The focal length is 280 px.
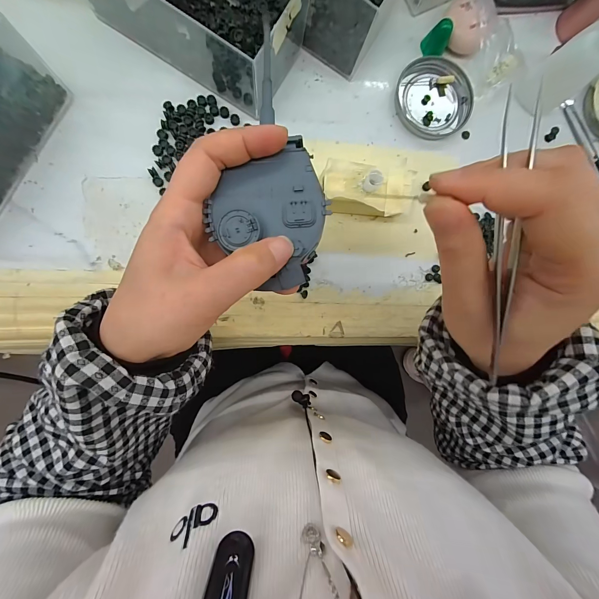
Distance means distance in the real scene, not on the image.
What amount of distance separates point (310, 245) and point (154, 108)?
224mm

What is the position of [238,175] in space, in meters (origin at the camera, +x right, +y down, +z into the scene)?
(-0.035, -0.070, 0.160)

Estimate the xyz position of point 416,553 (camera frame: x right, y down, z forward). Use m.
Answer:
(0.065, 0.142, 0.158)

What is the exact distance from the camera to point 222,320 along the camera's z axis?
26.7 cm

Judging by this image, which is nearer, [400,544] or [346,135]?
[400,544]

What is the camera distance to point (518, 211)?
0.108 m

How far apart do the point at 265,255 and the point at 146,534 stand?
17.3 centimetres

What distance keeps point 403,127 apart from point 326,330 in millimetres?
221

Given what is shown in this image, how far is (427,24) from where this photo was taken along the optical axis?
11.43 inches

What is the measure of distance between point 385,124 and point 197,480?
0.352 meters

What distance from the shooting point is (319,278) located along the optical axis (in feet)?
0.918

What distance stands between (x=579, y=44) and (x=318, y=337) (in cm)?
35.0

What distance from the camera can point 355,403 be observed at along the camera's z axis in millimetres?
345

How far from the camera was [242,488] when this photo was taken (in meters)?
0.180

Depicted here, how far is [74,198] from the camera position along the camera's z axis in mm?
257

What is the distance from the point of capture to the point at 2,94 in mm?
211

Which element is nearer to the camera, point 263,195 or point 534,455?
point 263,195

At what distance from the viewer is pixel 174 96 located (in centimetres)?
26.3

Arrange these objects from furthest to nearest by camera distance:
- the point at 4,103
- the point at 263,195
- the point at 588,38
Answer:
the point at 588,38
the point at 4,103
the point at 263,195

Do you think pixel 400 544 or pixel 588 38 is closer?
pixel 400 544

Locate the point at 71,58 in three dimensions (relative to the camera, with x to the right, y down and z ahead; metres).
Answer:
(-0.203, -0.214, 0.252)

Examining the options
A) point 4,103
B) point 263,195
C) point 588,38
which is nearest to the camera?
point 263,195

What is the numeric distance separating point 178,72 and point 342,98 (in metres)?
0.159
